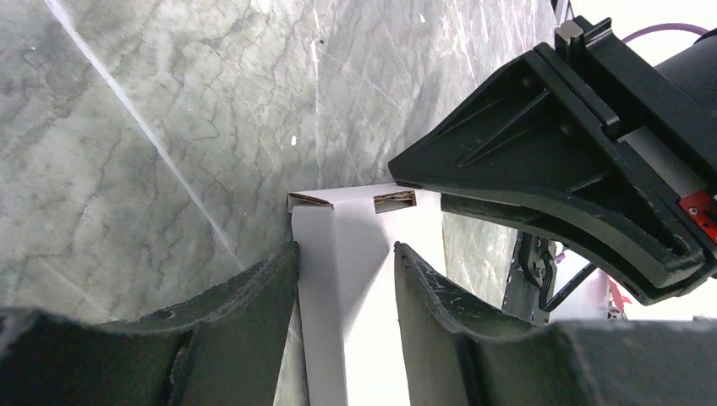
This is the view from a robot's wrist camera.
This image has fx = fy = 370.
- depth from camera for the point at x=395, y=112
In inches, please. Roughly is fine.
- 8 in
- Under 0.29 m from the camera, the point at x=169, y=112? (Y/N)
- Y
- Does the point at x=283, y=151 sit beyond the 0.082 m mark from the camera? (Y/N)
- Y
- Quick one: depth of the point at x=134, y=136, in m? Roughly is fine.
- 0.11 m
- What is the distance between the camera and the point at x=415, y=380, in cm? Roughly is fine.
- 9 cm
